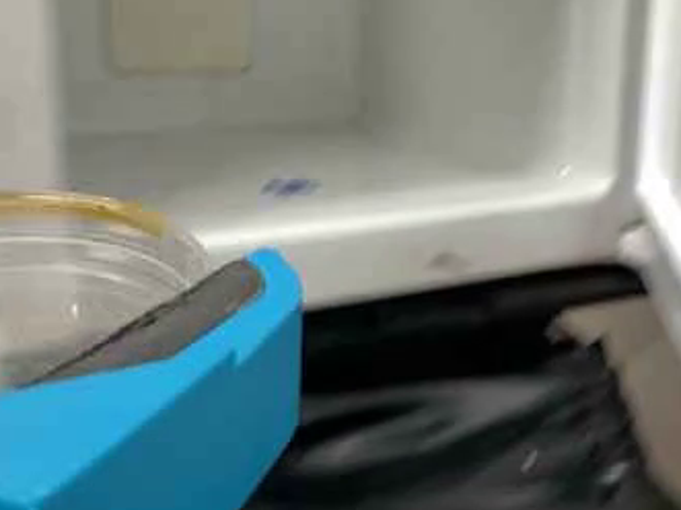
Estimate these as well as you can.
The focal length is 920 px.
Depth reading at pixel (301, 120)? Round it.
63 centimeters.
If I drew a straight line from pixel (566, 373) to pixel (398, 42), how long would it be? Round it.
25 centimeters.
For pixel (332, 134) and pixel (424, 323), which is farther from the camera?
Pixel (332, 134).
